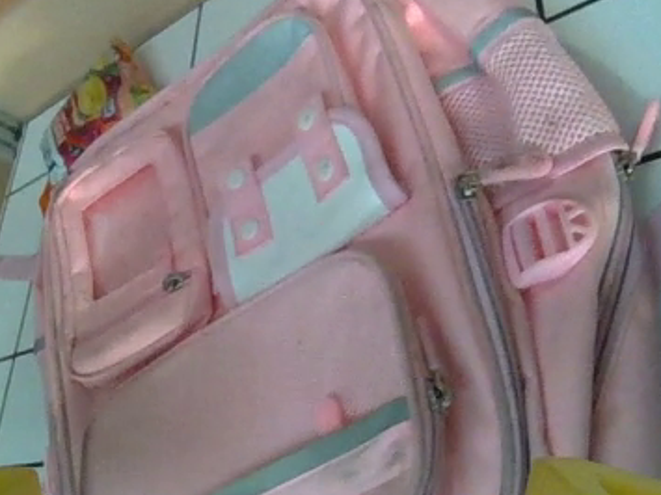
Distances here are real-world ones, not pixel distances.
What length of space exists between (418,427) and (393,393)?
1.8 centimetres

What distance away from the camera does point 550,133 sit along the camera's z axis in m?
0.331

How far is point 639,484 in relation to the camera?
0.084m

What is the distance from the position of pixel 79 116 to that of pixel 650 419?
0.539m

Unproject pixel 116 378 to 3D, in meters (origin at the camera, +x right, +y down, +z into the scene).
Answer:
(-0.127, 0.078, 0.428)

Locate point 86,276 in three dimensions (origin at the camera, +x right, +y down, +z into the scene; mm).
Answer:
(-163, 19, 481)

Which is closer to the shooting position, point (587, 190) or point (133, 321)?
point (587, 190)

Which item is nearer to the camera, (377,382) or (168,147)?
(377,382)

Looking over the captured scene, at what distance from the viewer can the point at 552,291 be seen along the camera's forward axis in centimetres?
30.2

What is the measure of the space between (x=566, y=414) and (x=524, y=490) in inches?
1.25

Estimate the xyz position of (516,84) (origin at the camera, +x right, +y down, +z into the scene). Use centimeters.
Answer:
(8.5, -7.5, 34.7)

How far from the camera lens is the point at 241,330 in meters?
0.367

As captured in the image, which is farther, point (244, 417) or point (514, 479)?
point (244, 417)

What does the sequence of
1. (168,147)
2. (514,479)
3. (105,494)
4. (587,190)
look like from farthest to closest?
(168,147), (105,494), (587,190), (514,479)

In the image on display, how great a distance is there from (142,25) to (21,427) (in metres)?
0.403

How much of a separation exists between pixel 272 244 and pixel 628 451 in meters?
0.192

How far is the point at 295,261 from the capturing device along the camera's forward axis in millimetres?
375

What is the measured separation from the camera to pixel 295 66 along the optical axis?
1.369 feet

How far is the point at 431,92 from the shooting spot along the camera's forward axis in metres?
0.371

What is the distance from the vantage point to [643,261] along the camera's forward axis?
307mm

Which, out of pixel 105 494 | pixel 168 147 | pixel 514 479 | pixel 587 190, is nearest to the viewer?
pixel 514 479

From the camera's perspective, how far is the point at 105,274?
47.2 cm

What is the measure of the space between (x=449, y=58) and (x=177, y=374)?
0.216 meters
